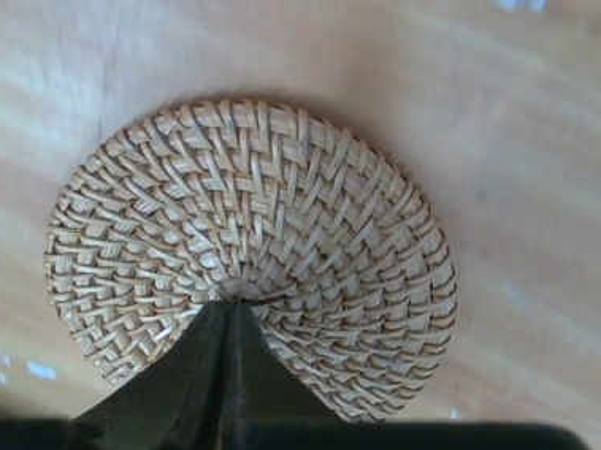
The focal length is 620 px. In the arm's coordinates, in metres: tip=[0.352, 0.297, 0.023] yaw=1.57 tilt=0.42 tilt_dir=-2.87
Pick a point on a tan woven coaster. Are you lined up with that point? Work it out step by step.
Tan woven coaster: pixel (232, 200)
Spot straight below the gripper: (232, 300)
Gap right in the image ≈ 0.001 m
Gap up in the image ≈ 0.030 m
Image right, in the arm's axes = (cos(yaw), sin(yaw)) = (cos(1.57), sin(1.57)) = (0.001, 1.000)
Image up, in the arm's axes = (-sin(yaw), cos(yaw)) = (-1.000, 0.001)
Move = gap right × image right + gap up × image up = 0.001 × (0.001, 1.000) + 0.030 × (-1.000, 0.001) = (-0.030, 0.001) m
Goal = tip + move = (0.352, 0.297) + (-0.030, 0.001) = (0.322, 0.298) m
Distance to move = √((-0.030)² + 0.001²) = 0.030 m
Lined up (within 0.02 m)? 0.030 ≥ 0.02, so no
